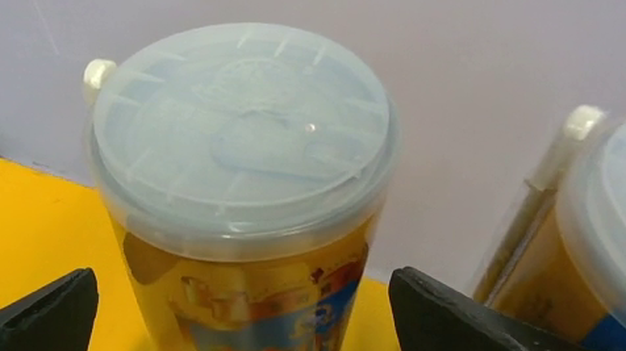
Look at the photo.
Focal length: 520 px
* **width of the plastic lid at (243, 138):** 5.9 centimetres.
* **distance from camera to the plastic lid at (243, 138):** 9.6 centimetres.
